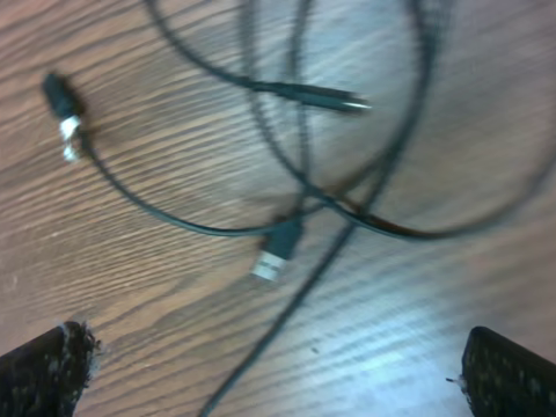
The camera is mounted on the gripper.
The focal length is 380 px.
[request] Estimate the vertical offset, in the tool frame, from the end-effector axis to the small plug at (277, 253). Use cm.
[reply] down: 2.3 centimeters
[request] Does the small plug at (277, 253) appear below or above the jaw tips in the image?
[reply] above
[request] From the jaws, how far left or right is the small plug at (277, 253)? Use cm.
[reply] left: 0.3 centimeters
